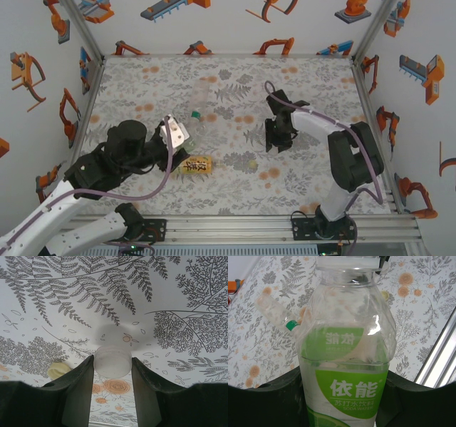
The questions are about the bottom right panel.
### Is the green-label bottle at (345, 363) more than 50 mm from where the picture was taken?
Yes.

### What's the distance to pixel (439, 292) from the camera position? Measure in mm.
378 mm.

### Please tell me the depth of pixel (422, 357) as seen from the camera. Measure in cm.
35.7 cm.

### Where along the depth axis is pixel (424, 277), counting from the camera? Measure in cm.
39.5 cm.

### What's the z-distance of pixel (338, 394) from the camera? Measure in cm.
7.8 cm.

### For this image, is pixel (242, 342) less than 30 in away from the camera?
Yes.

